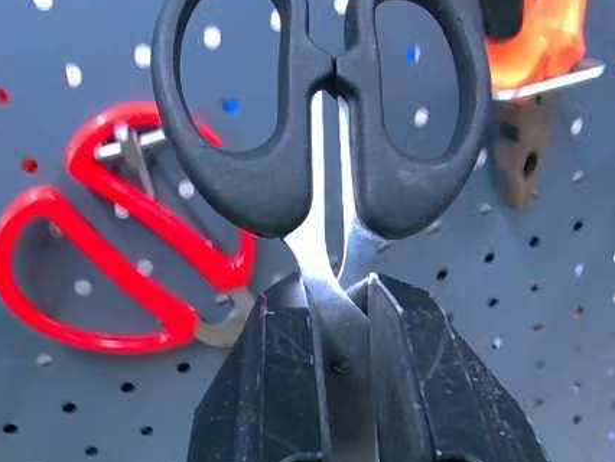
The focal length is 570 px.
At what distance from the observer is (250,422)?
0.211ft

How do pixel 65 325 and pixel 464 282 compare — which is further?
pixel 464 282

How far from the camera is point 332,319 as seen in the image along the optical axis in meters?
0.097

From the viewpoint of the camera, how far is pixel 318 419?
0.212ft

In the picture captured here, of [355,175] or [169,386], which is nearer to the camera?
[355,175]

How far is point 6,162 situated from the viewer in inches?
7.48

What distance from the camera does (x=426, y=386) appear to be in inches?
2.73

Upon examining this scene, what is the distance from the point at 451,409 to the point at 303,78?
6.1 cm

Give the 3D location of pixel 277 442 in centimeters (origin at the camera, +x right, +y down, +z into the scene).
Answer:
(-0.3, 2.3, 6.2)

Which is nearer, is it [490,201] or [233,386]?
[233,386]

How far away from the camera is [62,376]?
221mm

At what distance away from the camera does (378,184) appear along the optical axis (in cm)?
9.7

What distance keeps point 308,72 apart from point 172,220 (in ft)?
0.393

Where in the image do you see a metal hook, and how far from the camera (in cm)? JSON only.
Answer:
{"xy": [126, 136], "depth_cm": 19.3}

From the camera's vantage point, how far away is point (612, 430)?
1.079 feet

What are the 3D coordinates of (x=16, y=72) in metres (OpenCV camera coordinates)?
(-0.094, -0.051, 0.184)

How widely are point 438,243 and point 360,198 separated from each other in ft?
0.540

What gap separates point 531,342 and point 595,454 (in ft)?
0.334
